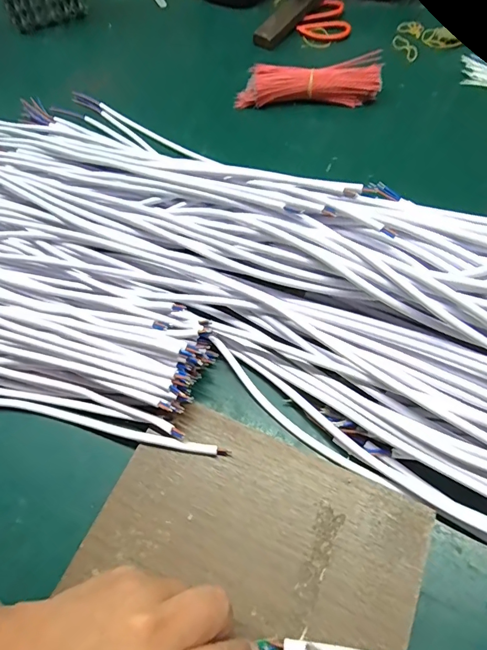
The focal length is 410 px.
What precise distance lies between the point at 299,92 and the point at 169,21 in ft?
0.911

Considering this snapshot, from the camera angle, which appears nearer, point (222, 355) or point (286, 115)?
point (222, 355)

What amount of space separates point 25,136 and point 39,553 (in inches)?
16.58

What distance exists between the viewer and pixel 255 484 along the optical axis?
0.926 feet

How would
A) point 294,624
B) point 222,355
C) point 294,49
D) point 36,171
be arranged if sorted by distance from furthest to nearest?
1. point 294,49
2. point 36,171
3. point 222,355
4. point 294,624

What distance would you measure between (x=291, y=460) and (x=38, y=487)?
18.1cm

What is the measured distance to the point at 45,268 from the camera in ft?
1.215

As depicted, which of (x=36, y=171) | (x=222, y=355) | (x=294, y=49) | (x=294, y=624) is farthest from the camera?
(x=294, y=49)

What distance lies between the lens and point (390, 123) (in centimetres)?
46.9

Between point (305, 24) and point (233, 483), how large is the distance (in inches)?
23.29

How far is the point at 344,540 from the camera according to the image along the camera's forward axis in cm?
26.1

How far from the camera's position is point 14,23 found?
588mm

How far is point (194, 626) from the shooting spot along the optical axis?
0.643 feet

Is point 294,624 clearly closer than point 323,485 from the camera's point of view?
Yes

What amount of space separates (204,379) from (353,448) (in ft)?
0.405

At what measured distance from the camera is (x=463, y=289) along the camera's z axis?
0.850 feet

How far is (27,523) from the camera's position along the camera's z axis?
0.927 ft

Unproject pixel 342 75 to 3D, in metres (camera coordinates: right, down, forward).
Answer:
(0.112, -0.279, 0.463)

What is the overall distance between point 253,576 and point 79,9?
2.479 ft

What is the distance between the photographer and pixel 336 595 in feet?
0.813

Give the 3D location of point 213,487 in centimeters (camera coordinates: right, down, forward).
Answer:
(-2.0, 11.0, 28.0)

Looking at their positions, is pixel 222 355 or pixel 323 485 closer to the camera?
pixel 323 485

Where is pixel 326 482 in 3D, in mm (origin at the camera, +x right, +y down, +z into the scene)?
(56, 106, 278)
